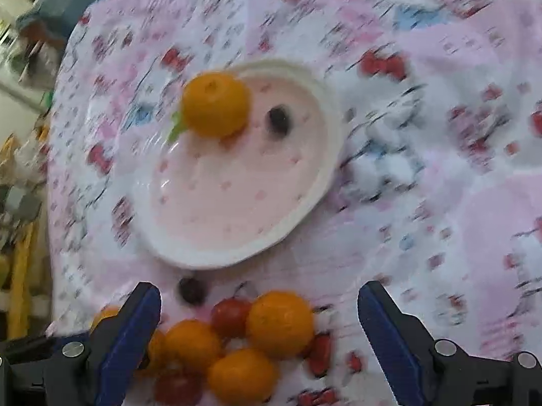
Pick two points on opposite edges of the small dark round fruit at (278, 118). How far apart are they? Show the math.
Physical size ≈ 2.7 cm
Opposite edges: (274, 106), (284, 136)
Apparent size = √((284 − 274)² + (136 − 106)²) = 32 px
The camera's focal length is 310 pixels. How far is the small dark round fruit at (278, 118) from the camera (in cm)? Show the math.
Depth = focal length × physical size / apparent size = 310 × 2.7 / 32 = 26.2 cm
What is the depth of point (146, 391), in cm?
21.8
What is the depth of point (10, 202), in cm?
151.9
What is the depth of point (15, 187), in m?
1.564
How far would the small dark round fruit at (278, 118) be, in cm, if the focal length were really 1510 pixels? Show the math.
Depth = focal length × physical size / apparent size = 1510 × 2.7 / 32 = 127.4 cm
